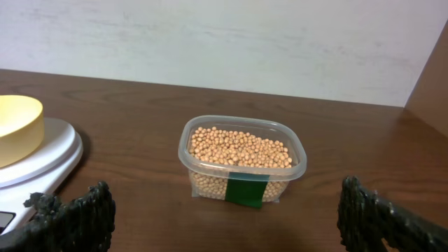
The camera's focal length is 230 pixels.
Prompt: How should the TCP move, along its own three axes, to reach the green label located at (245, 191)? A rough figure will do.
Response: The gripper should go 3 centimetres right, 12 centimetres down and 15 centimetres forward.

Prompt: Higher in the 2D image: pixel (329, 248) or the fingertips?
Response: The fingertips are higher in the 2D image.

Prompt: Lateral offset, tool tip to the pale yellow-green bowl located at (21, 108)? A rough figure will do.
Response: Left 28 centimetres.

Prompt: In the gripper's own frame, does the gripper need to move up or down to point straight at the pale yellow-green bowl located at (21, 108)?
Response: Move down.

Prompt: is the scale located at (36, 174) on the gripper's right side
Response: No.

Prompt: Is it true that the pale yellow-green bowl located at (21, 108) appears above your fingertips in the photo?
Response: Yes.

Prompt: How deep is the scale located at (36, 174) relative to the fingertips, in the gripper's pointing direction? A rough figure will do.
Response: 14 centimetres.

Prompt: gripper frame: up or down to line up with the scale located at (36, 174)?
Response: To aim directly at the scale located at (36, 174), the end effector must shift, in its own frame, down.

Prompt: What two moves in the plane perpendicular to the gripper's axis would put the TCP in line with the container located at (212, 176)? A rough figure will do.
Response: To line the gripper up with the container located at (212, 176) in its own frame, it should move 1 centimetre left and 9 centimetres down.

